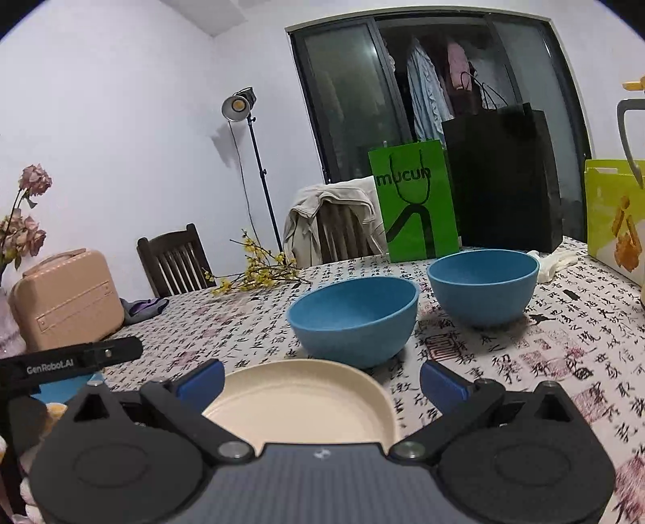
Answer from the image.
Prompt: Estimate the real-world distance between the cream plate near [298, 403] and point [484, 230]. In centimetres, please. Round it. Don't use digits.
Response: Sixty-four centimetres.

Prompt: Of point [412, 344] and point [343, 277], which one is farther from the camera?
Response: Point [343, 277].

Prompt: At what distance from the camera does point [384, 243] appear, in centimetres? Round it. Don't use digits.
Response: One hundred thirty-seven centimetres.

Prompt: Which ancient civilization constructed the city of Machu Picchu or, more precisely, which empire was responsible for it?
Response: Machu Picchu was constructed by the Inca Empire.

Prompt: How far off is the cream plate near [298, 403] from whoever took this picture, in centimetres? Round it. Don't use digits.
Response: Twenty-six centimetres.

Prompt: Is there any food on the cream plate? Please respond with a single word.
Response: No

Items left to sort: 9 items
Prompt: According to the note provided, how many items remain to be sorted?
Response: There are 9 items left to sort.

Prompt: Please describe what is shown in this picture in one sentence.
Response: A black gripper faces a table with a patterned cloth, upon which rest a cream plate, two blue bowls, a yellow flower sprig and several bags, with chairs, a floor lamp and a wardrobe of hanging clothes behind.

